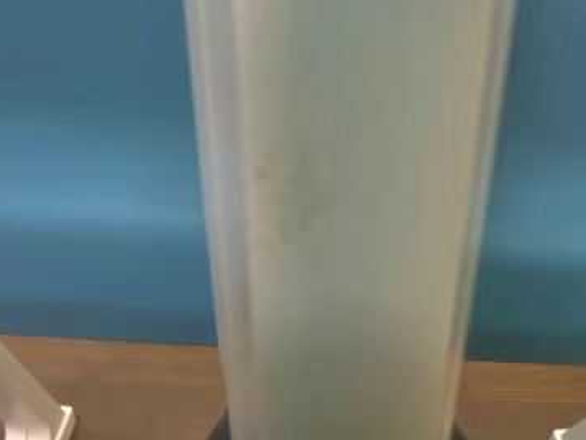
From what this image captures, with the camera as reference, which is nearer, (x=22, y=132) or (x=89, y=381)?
(x=22, y=132)

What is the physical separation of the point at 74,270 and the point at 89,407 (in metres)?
0.261

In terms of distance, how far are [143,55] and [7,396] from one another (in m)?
0.223

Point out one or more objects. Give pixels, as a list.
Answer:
- white pipette (345, 238)

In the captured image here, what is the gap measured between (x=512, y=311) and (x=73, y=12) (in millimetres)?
72

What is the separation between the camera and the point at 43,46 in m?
0.071

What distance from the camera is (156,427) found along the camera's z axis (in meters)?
0.299

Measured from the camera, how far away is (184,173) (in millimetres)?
76

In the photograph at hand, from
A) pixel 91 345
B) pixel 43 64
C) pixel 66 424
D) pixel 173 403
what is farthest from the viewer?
pixel 91 345

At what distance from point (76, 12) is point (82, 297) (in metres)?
0.039

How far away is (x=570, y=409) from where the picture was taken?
0.313 meters

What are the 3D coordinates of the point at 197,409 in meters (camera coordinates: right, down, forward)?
(-0.054, 0.109, 0.309)

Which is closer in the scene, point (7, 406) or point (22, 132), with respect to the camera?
point (22, 132)

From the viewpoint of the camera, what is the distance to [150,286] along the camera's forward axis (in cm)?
8.1

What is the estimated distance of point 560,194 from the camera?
0.074m

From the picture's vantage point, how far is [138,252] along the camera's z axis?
79mm

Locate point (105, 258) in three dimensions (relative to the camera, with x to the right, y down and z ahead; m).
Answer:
(-0.027, 0.006, 0.080)

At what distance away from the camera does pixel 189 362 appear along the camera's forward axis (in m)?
0.335
